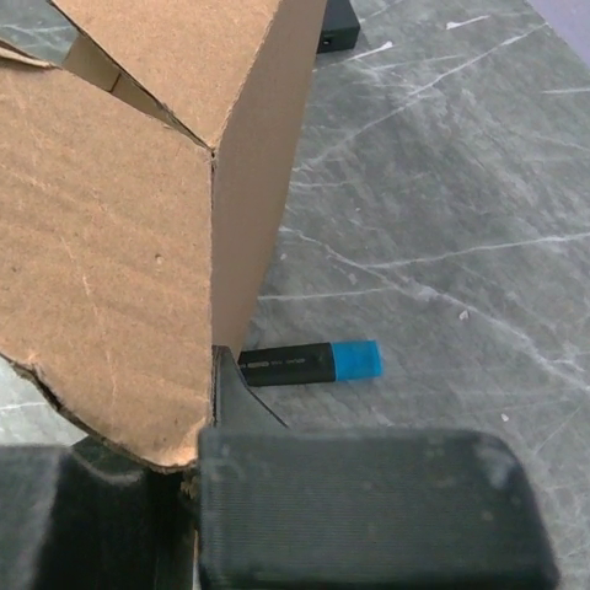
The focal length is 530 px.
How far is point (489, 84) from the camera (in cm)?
48.7
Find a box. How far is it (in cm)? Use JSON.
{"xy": [79, 181], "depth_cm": 8.3}
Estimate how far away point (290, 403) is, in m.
0.364
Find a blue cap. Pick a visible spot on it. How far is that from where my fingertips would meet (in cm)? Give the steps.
Where the fingertips would meet: pixel (207, 359), depth ≈ 14.9 cm
Blue cap: pixel (358, 355), depth ≈ 36.2 cm
Ahead = object depth − fingertip depth = 36.2 − 14.9 = 21.3 cm
Right of the fingertips ≈ 9.4 cm
Down from the fingertips ≈ 2.4 cm
Distance = √(ahead² + right² + down²) = √(21.3² + 9.4² + 2.4²) = 23.4 cm
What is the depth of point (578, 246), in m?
0.420
